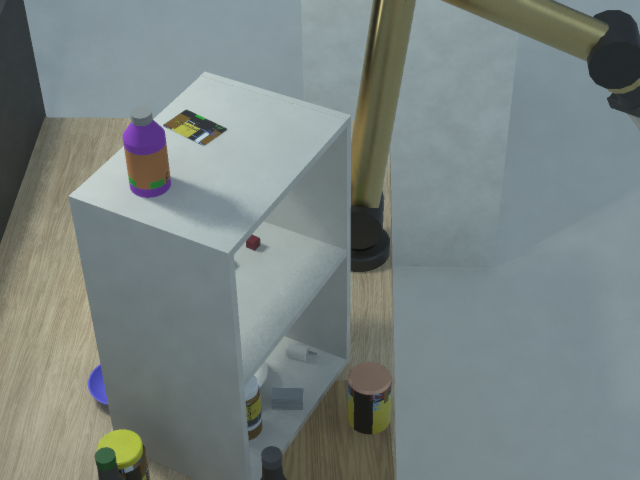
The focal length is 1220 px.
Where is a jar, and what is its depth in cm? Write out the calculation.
Position in the image: (127, 453)
Edges: (108, 433), (149, 475)
Size in the image = √((149 - 108)² + (475 - 433)²) = 59 px
Real size ≈ 9.5 cm
Depth = focal length × real size / size in the image = 1220 × 9.5 / 59 = 196.4 cm
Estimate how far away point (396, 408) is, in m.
3.115
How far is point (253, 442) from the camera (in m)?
2.063
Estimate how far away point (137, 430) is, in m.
2.019
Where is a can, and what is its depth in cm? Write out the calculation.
Position in the image: (369, 398)
Edges: (370, 362), (370, 434)
Size in the image = 434 - 362 = 72 px
Real size ≈ 12.6 cm
Depth = focal length × real size / size in the image = 1220 × 12.6 / 72 = 213.5 cm
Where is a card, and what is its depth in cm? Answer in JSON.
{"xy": [195, 127], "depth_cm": 184.6}
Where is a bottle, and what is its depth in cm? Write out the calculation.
Position in the image: (146, 154)
Edges: (139, 106), (152, 196)
Size in the image = √((152 - 139)² + (196 - 106)²) = 91 px
Real size ≈ 13.2 cm
Depth = focal length × real size / size in the image = 1220 × 13.2 / 91 = 177.0 cm
